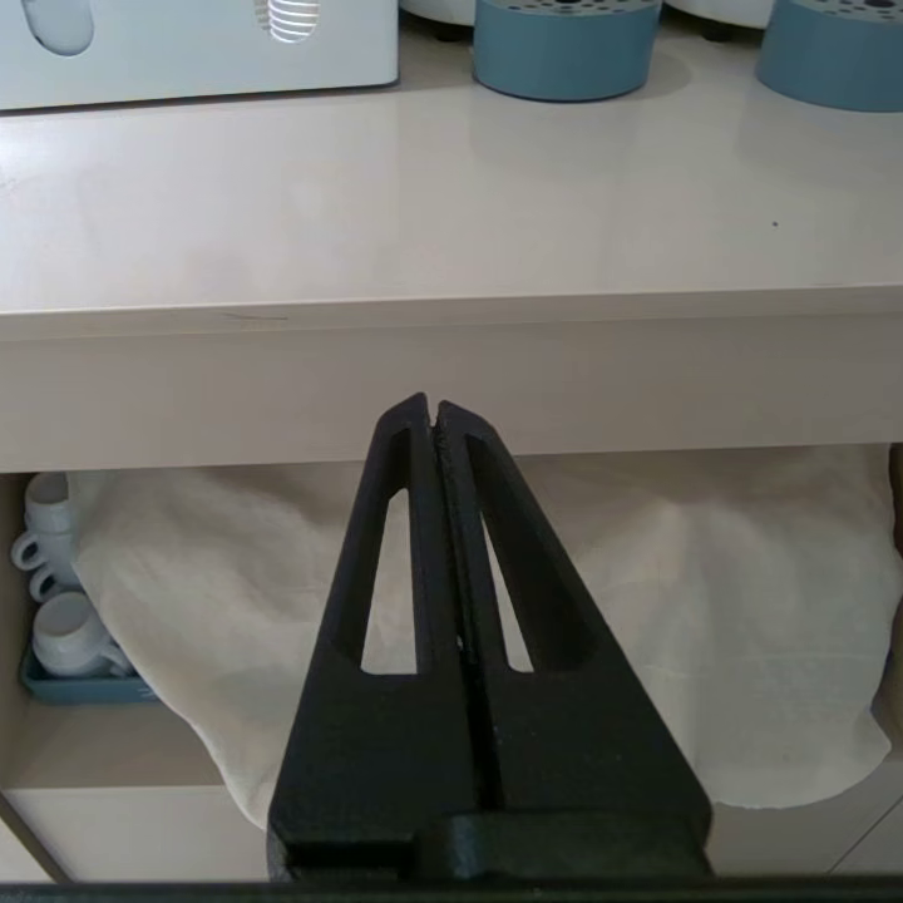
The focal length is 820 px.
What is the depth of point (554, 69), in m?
0.509
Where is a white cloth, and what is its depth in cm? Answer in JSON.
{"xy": [731, 549], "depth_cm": 64.7}
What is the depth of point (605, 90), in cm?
51.7
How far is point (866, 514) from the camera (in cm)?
67.6
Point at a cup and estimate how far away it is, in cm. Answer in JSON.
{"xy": [74, 644], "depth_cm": 73.1}
